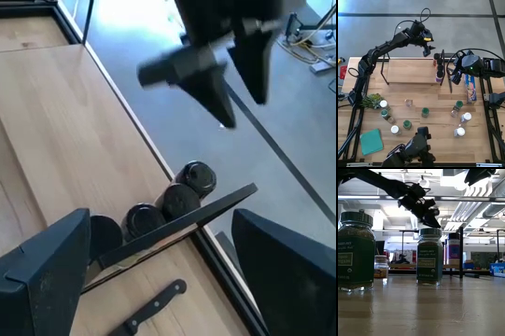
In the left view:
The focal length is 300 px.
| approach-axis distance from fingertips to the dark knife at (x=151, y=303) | 21.9 cm. |
